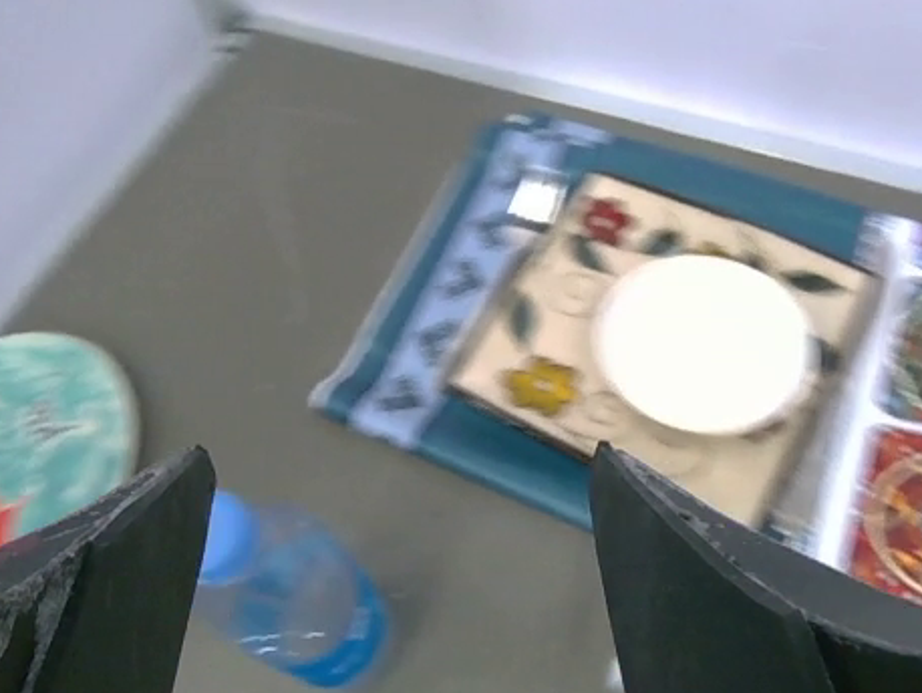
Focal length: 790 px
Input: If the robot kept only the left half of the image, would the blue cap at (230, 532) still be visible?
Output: yes
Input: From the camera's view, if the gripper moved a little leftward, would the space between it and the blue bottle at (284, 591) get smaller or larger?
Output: smaller
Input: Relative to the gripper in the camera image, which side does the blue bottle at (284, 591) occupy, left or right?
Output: left
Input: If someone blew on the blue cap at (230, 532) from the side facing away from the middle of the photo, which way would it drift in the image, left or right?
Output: right
